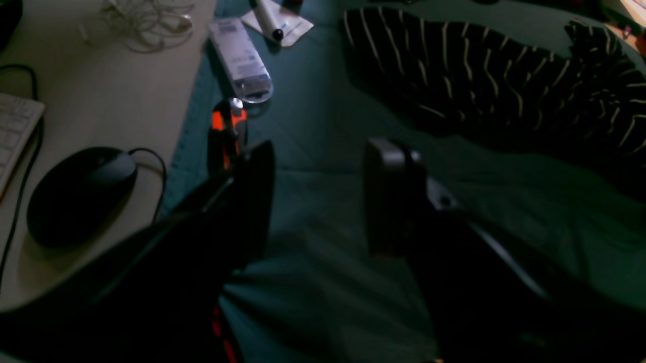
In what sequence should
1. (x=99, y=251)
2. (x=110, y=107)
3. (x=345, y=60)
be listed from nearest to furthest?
(x=99, y=251) < (x=110, y=107) < (x=345, y=60)

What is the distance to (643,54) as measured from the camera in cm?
48.6

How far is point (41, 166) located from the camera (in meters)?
0.285

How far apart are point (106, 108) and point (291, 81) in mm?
225

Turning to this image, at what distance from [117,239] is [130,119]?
0.144 metres

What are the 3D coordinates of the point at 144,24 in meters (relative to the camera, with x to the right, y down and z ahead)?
(-0.259, -0.224, 0.381)

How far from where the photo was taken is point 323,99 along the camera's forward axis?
368mm

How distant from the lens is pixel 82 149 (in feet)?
0.980

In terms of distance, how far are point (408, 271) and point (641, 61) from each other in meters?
0.586

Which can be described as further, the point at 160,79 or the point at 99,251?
the point at 160,79

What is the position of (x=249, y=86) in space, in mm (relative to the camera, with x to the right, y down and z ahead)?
(-100, -124, 346)

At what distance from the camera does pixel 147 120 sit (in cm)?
32.3

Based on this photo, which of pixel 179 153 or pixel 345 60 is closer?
pixel 179 153

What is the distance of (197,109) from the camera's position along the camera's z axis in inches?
13.21

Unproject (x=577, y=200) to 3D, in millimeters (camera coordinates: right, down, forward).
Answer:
(319, 21, 346)

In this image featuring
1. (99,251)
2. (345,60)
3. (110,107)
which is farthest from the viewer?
(345,60)

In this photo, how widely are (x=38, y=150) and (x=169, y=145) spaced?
13.3 centimetres

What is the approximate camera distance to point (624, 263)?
12.54 inches

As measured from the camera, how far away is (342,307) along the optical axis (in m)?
0.267

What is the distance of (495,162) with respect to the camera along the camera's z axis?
356mm

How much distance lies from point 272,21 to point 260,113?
156mm

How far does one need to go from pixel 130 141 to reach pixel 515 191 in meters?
0.464

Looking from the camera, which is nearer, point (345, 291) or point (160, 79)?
point (345, 291)
